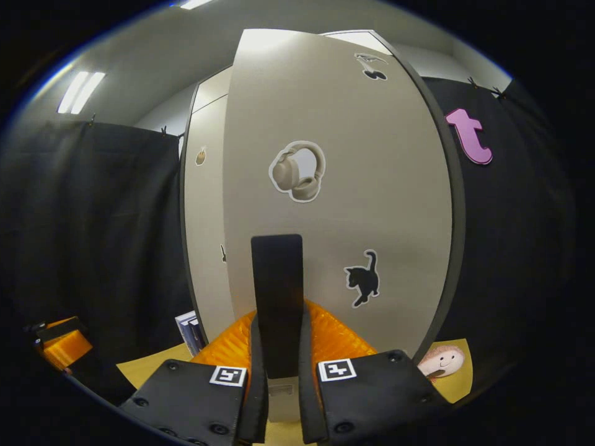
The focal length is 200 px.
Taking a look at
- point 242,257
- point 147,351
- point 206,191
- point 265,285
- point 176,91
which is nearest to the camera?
point 265,285

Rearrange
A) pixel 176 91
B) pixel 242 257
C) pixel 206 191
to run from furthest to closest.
pixel 176 91, pixel 206 191, pixel 242 257

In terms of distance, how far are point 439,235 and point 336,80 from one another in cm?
19.6

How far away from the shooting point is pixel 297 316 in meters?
0.117

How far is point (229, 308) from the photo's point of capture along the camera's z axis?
360 millimetres

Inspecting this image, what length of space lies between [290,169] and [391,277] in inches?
5.18

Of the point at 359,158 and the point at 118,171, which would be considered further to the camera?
the point at 118,171

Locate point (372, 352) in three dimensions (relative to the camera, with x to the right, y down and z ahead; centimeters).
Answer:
(3.8, 7.0, 7.2)

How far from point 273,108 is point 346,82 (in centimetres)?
8.6

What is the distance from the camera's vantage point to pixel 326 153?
15.0cm

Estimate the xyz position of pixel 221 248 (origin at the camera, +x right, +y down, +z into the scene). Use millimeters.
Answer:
(-138, 53, 343)

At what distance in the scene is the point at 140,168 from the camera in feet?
2.845

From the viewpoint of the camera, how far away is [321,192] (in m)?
0.150

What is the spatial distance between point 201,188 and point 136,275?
0.938 meters

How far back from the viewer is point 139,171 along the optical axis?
2.830 feet

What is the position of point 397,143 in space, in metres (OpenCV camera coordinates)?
(0.092, -0.081, 0.151)

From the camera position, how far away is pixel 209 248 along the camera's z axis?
370 millimetres

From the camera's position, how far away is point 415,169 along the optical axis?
5.97 inches

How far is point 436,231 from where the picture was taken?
15.1cm

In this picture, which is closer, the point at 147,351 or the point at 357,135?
the point at 357,135

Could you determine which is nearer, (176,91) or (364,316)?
(364,316)

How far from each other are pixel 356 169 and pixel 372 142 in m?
0.035

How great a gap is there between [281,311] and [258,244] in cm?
5.1
